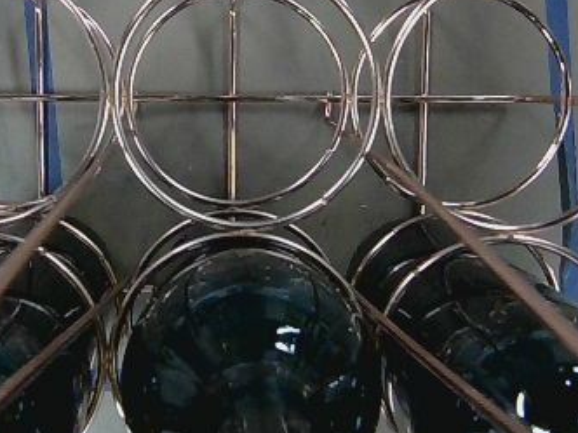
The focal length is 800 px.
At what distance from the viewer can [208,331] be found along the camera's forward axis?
0.692ft

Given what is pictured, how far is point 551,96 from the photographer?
37.8cm

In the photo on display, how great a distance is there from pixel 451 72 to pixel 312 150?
73 mm

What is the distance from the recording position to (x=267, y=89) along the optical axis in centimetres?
36.6

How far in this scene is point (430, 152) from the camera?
1.242 feet

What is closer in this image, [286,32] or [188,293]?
[188,293]

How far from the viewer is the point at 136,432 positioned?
0.725 ft

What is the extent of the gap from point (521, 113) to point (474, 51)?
0.120 ft

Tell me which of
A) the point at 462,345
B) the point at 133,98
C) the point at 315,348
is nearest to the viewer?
the point at 315,348

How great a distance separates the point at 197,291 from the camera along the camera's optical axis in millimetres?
221

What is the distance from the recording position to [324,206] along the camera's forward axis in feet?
1.227

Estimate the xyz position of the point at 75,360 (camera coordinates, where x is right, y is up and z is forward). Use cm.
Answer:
(-6.4, -4.4, 24.2)

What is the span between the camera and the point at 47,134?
0.359 metres

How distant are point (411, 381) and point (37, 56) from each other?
217 mm

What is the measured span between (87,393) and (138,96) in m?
0.151

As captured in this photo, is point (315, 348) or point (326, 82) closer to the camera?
point (315, 348)

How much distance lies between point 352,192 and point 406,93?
52 mm

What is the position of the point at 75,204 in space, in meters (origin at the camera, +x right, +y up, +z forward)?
(-0.098, 0.005, 0.365)

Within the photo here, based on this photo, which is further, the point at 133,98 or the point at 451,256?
the point at 133,98

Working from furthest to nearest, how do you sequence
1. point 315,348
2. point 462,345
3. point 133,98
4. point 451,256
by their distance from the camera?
point 133,98
point 451,256
point 462,345
point 315,348

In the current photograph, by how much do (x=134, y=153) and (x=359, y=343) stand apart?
0.177 metres

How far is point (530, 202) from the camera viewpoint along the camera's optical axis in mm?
386

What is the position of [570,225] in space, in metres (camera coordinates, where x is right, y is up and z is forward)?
(0.130, -0.004, 0.388)
